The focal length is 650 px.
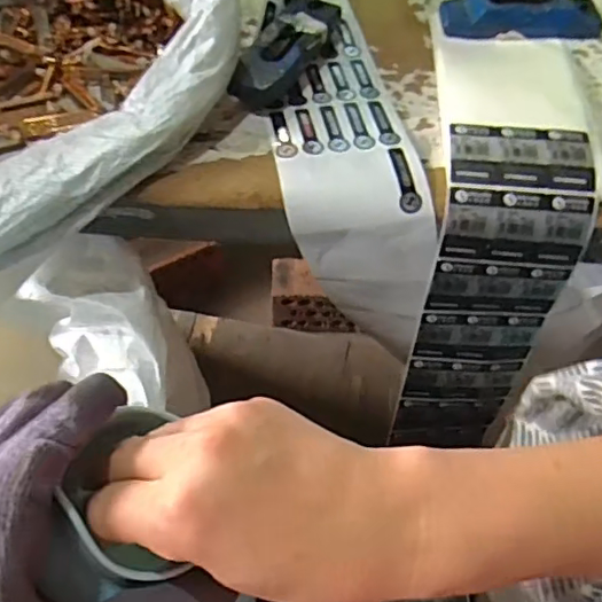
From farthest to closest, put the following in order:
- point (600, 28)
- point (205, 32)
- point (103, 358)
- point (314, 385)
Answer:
point (314, 385), point (600, 28), point (103, 358), point (205, 32)

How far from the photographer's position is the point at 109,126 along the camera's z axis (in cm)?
45.0

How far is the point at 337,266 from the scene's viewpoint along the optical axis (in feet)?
1.654

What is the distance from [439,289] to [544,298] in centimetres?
8.5

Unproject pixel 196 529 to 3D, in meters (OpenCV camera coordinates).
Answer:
(-0.031, 0.068, 0.194)

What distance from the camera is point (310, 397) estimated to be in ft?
3.629

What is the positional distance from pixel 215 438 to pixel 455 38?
1.557 feet

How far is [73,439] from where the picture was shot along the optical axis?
0.719 feet

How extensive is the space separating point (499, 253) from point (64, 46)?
1.224 ft

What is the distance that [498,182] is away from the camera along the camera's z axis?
1.498 feet

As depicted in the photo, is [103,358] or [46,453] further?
[103,358]

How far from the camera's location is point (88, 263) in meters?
0.506

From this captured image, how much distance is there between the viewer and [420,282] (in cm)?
49.7

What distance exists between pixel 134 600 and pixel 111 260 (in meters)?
0.320

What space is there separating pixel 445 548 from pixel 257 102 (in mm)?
396

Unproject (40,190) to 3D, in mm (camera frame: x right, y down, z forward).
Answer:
(-171, -72, 430)

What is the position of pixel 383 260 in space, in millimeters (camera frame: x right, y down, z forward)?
(61, -30, 485)

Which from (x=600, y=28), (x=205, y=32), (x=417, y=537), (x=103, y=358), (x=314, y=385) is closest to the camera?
(x=417, y=537)

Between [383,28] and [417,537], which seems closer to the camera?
[417,537]

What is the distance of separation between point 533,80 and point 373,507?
42.4 centimetres

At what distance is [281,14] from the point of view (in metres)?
0.551

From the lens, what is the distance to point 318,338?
1105 millimetres

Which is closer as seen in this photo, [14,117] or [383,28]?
[14,117]
